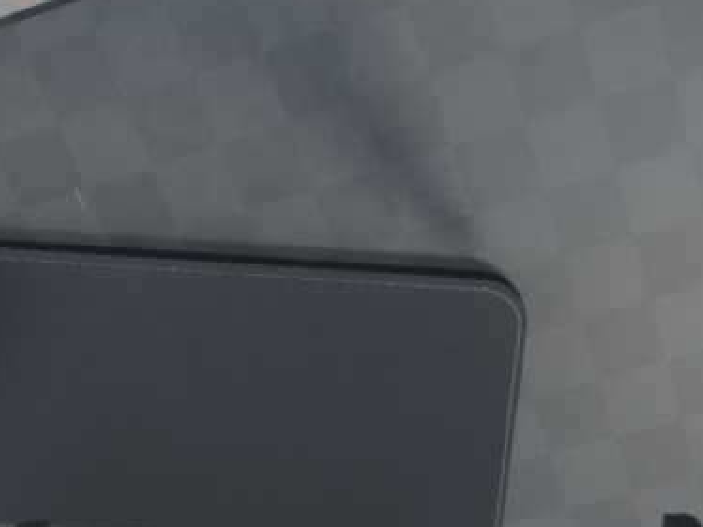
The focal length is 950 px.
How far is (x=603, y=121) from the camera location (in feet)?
0.635

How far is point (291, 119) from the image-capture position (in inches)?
7.71

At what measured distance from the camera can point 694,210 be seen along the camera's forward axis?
0.199 metres

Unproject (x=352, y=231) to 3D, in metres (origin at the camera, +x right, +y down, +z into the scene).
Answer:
(0.000, -0.007, 0.204)

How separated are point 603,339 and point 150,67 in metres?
0.114

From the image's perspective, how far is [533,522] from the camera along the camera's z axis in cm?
22.9

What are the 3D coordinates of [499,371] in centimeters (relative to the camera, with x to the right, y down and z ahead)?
(3.2, 2.3, 20.6)

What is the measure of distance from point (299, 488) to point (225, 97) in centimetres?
9.0

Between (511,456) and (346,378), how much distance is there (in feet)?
0.149

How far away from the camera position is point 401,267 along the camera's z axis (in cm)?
20.4

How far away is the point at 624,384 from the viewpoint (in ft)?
0.704

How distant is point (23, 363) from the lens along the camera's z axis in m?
0.210

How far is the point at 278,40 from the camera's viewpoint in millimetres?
190

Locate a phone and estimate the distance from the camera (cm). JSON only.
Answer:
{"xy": [191, 393], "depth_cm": 21.1}
